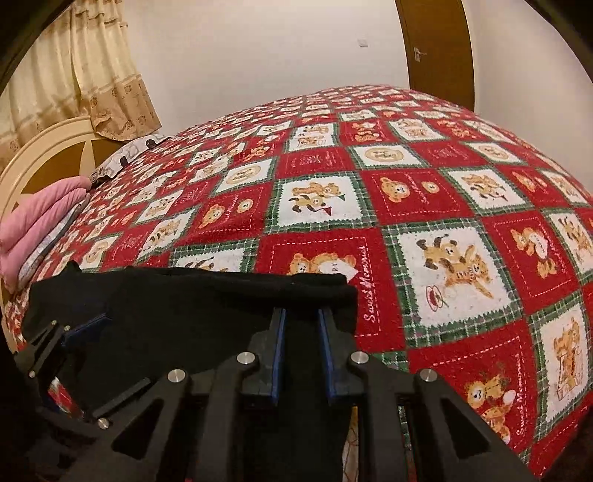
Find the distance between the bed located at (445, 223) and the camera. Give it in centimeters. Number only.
15.7

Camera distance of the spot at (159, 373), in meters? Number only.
0.101

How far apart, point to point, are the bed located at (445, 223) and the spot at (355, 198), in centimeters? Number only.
8.4

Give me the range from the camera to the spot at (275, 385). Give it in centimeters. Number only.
6.2

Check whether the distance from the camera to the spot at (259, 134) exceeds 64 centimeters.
No.

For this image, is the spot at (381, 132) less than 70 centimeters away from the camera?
Yes.

